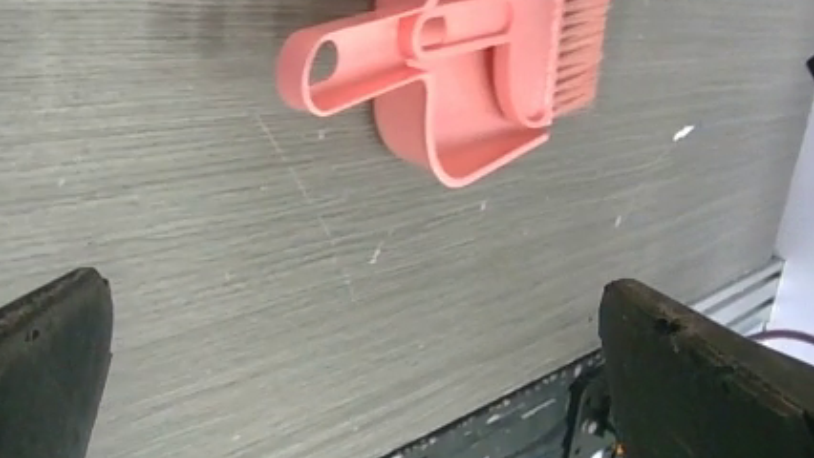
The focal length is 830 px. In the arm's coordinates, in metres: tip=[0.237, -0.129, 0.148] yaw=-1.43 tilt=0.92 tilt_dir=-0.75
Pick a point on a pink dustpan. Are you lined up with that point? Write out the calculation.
Pink dustpan: pixel (453, 31)
Spot straight below the gripper: (21, 137)
Offset right in the image ≈ 0.166 m
Offset up in the image ≈ 0.016 m
Image right, in the arm's axes = (cos(yaw), sin(yaw)) = (cos(-1.43), sin(-1.43)) = (0.140, -0.990)
Image up, in the arm's axes = (-sin(yaw), cos(yaw)) = (0.990, 0.140)
Move = offset right × image right + offset up × image up = 0.166 × (0.140, -0.990) + 0.016 × (0.990, 0.140) = (0.039, -0.162) m
Target = tip + move = (0.237, -0.129) + (0.039, -0.162) = (0.276, -0.291) m
Distance to move = √(0.039² + (-0.162)²) = 0.167 m
Lined up (within 0.02 m)? 0.167 ≥ 0.02, so no
